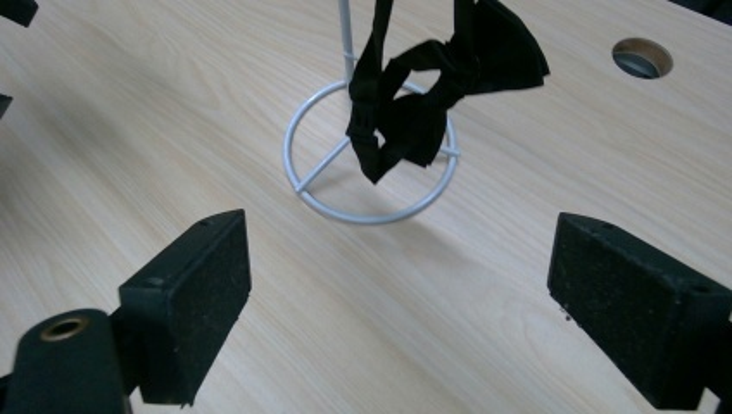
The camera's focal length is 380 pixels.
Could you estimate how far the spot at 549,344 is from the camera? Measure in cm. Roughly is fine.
23 cm.
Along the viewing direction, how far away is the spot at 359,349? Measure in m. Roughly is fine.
That's 0.24 m.
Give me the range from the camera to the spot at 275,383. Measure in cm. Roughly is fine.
That's 23 cm.
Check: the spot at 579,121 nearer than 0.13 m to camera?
no
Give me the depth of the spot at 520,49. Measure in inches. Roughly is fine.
Maybe 6 in.
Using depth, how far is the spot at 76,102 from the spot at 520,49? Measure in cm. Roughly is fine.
About 37 cm.
